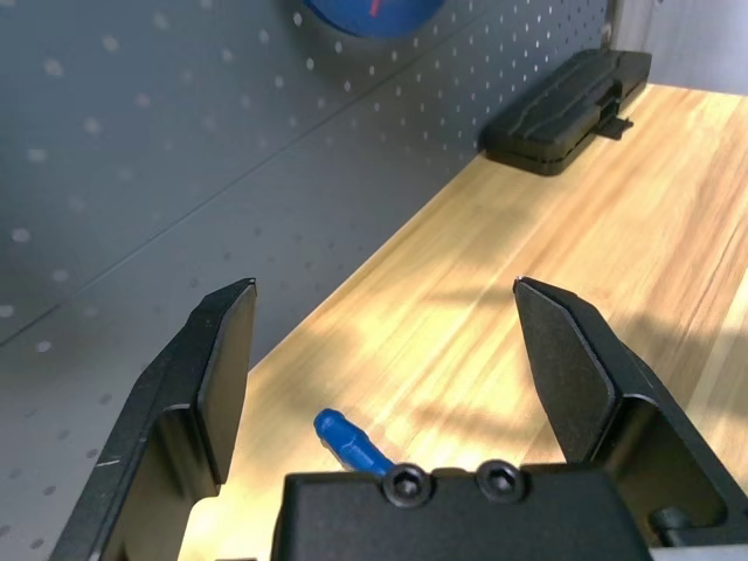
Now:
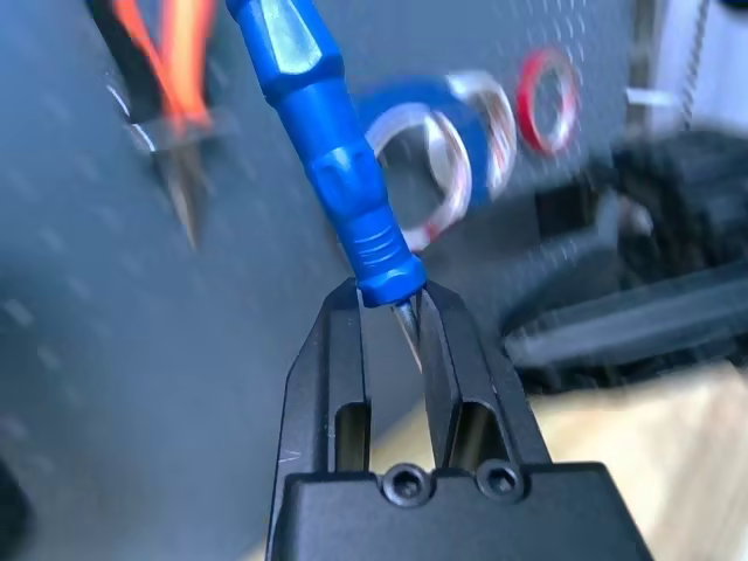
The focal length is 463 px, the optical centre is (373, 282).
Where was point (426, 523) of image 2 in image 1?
on the gripper
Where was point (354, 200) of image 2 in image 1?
moved
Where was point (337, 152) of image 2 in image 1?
moved
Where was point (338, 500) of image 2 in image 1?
on the gripper
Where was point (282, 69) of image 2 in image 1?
moved
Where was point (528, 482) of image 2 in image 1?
on the gripper
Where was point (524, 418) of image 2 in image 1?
on the gripper
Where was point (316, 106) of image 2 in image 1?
moved
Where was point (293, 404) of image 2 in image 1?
on the gripper
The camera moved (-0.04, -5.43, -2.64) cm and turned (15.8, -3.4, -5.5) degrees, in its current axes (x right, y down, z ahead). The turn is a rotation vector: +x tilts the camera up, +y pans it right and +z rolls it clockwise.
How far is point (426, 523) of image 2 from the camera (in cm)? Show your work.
In image 1: it moves with the camera, so can't triangulate
Depth by eye ≈ 5.5 cm
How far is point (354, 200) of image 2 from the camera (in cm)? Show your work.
In image 1: it moved, so can't triangulate
Depth by eye ≈ 11.1 cm
